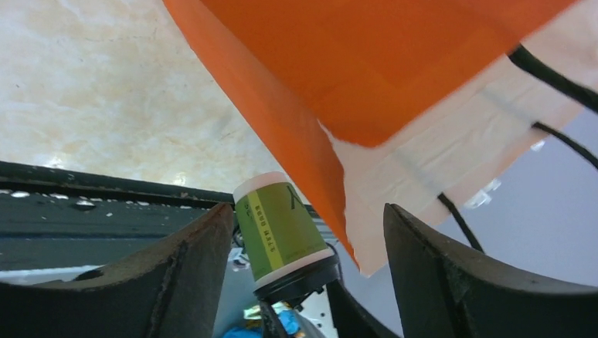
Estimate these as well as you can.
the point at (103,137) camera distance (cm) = 33.9
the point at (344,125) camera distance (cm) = 9.1
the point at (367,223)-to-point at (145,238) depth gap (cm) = 28.6
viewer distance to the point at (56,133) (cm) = 31.0
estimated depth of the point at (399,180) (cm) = 20.2
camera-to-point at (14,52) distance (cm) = 25.2
